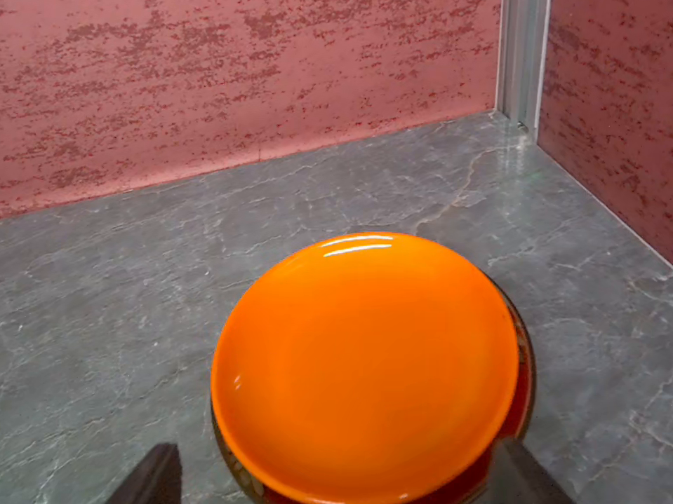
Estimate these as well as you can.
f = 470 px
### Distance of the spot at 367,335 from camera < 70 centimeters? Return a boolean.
True

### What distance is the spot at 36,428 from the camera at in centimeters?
27.1 centimeters.

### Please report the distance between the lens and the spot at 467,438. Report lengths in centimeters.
20.5 centimeters.

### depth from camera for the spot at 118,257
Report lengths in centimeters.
37.7 centimeters.

